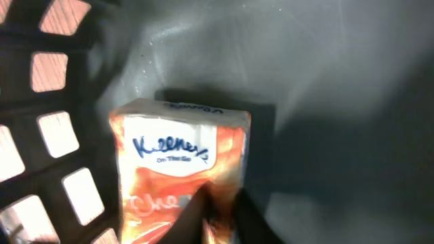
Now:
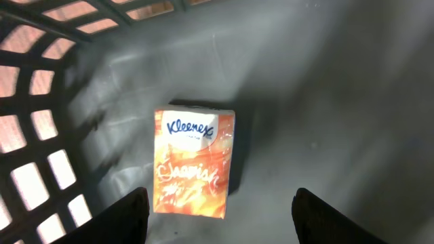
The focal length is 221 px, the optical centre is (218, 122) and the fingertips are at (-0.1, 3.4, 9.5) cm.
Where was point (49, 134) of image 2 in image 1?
[64, 148]
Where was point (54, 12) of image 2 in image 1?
out of view
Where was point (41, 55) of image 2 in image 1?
[37, 29]
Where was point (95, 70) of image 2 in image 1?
[131, 50]
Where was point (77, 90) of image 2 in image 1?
[107, 82]
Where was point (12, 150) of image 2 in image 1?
out of view
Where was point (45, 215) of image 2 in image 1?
out of view
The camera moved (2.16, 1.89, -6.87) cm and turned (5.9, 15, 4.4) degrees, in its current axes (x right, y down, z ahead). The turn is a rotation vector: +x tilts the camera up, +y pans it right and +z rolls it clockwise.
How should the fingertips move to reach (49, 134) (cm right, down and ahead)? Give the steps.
Same point in image 1: (64, 148)
Lens distortion: small
Corrected for the turn = (64, 148) rotated by (-5.9, -15, -4.4) degrees = (-45, 200)
Parallax in x = -45 − 49 = -94 px
Pixels from centre = -45 − 218 = -263 px
Depth = (focal length × move right − pixels from centre × move ahead) ÷ parallax = (221 × 2.16 − (-263) × (-6.87)) ÷ (-94) = (477.36 − 1806.81) ÷ (-94) = -1329.45 ÷ (-94) = 14.1 cm
Right of the camera ≈ -11.0 cm
Down from the camera ≈ 0.8 cm
From the fingertips = (right, down, depth) − fingertips = (-11.0, 0.8, 14.1) − (-0.1, 3.4, 9.5) = (-10.9, -2.6, 4.6) cm
Between the fingers? no
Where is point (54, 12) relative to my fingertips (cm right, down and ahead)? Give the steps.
Same point in image 1: out of view, so can't triangulate
Depth ≈ 10.4 cm
Right of the camera = (x − centre x) × depth ÷ focal length = (54 − 218) × 10.4 ÷ 221 = -7.7 cm
Down from the camera = (y − centre y) × depth ÷ focal length = (12 − 122) × 10.4 ÷ 221 = -5.2 cm
From the fingertips = (right, down, depth) − fingertips = (-7.7, -5.2, 10.4) − (-0.1, 3.4, 9.5) = (-7.6, -8.6, 0.9) cm
Between the fingers? no
